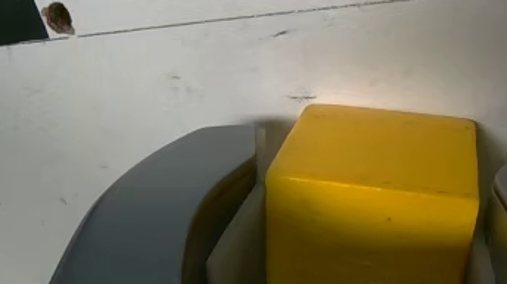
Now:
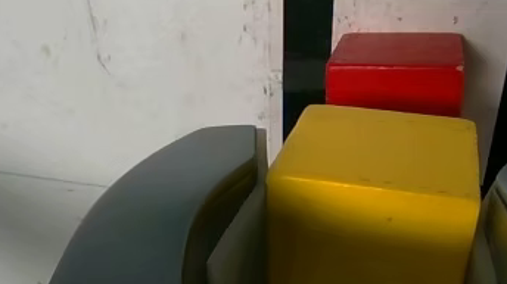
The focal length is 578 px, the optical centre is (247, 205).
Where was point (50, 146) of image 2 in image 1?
out of view
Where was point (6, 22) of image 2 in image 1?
out of view
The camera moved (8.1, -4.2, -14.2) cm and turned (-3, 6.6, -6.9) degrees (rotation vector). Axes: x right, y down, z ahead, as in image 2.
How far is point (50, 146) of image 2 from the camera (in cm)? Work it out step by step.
Same point in image 1: out of view, so can't triangulate
Estimated depth ~ 27.0 cm
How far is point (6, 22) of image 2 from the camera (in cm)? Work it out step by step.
Same point in image 1: out of view, so can't triangulate
Estimated depth ~ 24.3 cm
